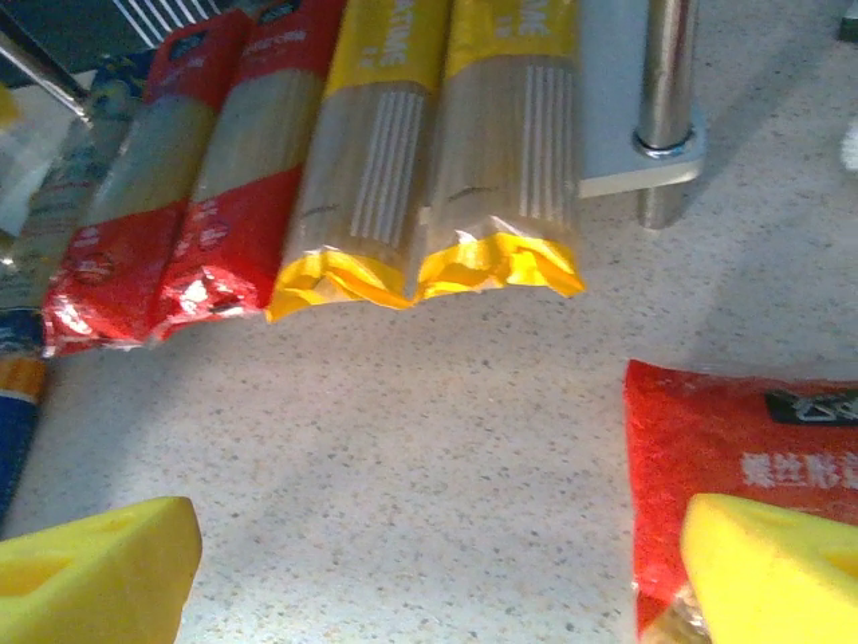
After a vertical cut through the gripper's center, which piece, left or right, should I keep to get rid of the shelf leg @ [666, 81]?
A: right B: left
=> B
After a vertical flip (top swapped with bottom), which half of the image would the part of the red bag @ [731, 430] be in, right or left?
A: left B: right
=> B
